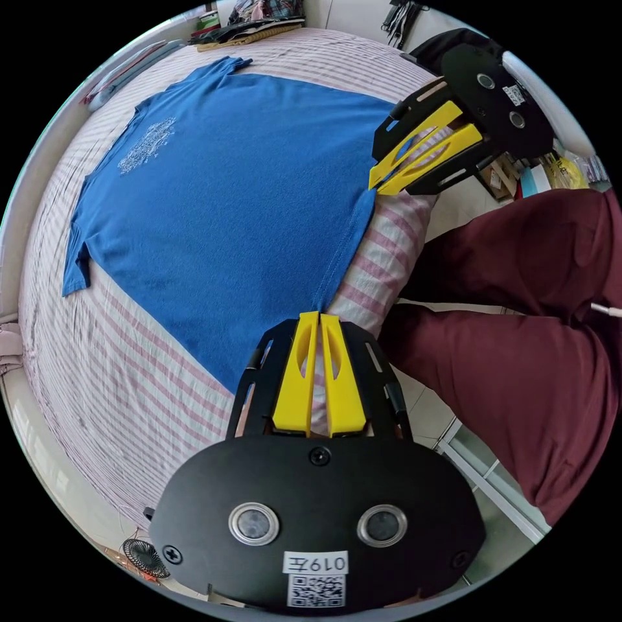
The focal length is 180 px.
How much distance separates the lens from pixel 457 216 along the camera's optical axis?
89.3 centimetres

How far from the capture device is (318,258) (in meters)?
0.192

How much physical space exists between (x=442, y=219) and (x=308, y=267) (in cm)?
122.5

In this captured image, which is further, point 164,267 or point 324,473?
point 164,267

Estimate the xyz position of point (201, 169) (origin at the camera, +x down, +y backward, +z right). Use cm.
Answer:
(-20.1, -17.3, -15.4)

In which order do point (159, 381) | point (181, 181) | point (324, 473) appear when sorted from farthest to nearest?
point (159, 381), point (181, 181), point (324, 473)

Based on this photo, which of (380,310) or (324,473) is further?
(380,310)

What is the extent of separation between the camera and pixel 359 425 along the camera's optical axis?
0.060m

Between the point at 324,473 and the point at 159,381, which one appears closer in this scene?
the point at 324,473

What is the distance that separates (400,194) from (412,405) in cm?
122.2

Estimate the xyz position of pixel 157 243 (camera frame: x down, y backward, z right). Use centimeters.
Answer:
(-9.7, -18.2, -21.4)

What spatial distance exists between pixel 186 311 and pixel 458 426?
1.766m

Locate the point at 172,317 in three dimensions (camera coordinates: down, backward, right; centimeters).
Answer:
(0.3, -19.7, -18.4)

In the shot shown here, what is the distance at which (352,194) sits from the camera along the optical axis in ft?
0.603

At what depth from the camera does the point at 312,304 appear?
0.197 m

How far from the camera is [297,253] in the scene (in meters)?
0.191

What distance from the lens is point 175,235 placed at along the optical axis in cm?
18.3

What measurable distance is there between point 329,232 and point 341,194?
0.170 ft

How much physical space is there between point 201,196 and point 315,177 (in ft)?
0.484

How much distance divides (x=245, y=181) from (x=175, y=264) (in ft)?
0.449

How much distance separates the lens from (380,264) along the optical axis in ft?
0.658

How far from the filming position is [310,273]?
0.194 meters

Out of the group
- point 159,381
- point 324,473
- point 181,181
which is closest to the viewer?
point 324,473
